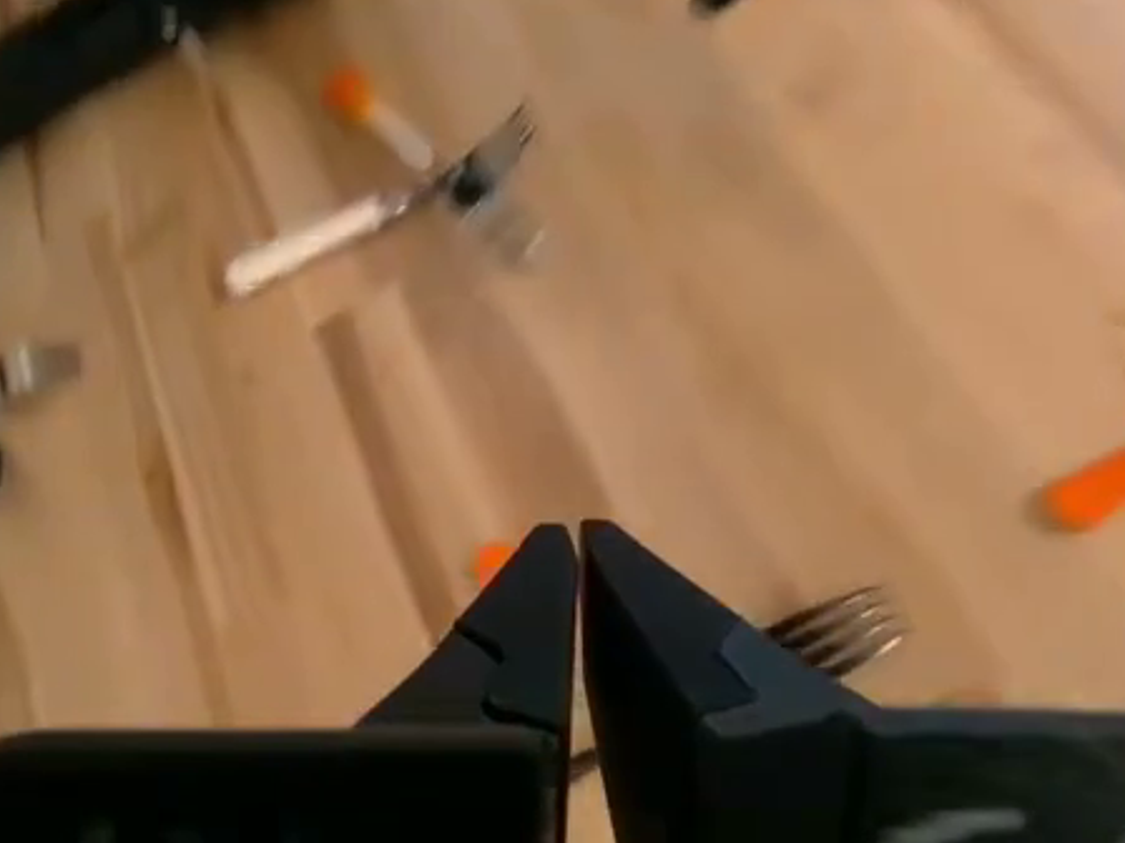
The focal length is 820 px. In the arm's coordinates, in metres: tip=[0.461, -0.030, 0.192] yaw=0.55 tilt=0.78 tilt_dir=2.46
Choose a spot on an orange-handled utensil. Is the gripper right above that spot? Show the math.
Orange-handled utensil: pixel (1086, 495)
Spot straight below the gripper: (702, 666)
Offset right in the picture ≈ 0.129 m
Offset up in the picture ≈ 0.052 m
Picture right, in the arm's axes = (cos(yaw), sin(yaw)) = (cos(0.55), sin(0.55)) = (0.853, 0.523)
Picture up, in the arm's axes = (-sin(yaw), cos(yaw)) = (-0.523, 0.853)
Move = offset right × picture right + offset up × picture up = 0.129 × (0.853, 0.523) + 0.052 × (-0.523, 0.853) = (0.083, 0.112) m
Goal = tip + move = (0.461, -0.030) + (0.083, 0.112) = (0.544, 0.082) m
Length of the move = √(0.083² + 0.112²) = 0.139 m
Lined up (within 0.02 m)? 0.139 ≥ 0.02, so no
